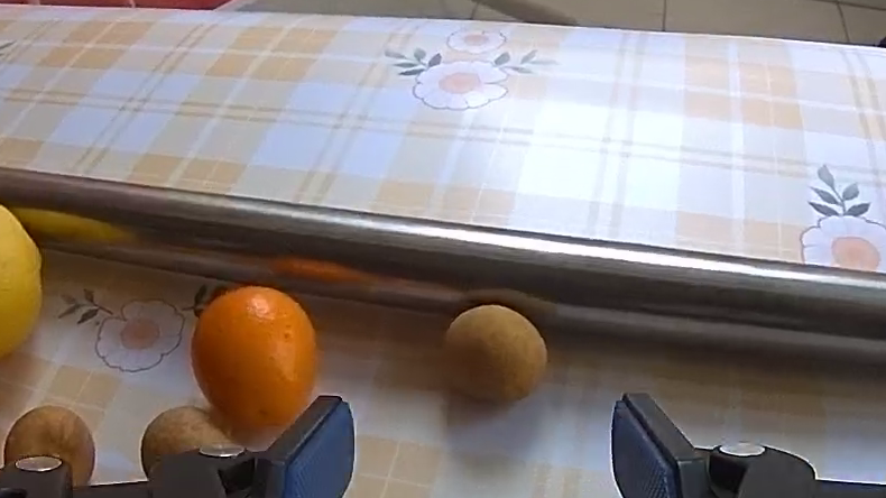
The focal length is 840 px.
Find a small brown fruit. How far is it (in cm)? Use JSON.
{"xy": [495, 352], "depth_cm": 22.2}
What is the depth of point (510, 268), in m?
0.236
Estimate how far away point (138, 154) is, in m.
0.327
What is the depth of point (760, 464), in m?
0.092
